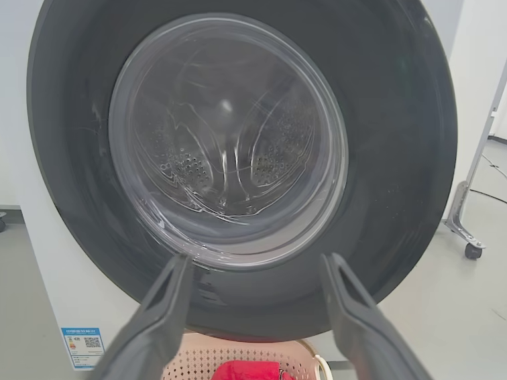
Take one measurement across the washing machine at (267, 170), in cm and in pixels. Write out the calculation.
Actual span ≈ 45.2 cm
Edge pixels: (15, 170), (453, 170)
Span in the image = 453 − 15 = 438 px
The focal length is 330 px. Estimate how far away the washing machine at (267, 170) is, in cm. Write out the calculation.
Depth = focal length × actual span ÷ span in the image = 330 × 45.2 ÷ 438 = 34.1 cm
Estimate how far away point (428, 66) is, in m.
0.25
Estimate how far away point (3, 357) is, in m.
0.61
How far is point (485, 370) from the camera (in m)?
0.69
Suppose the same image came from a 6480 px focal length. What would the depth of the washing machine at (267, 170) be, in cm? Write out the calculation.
Depth = focal length × actual span ÷ span in the image = 6480 × 45.2 ÷ 438 = 668.7 cm
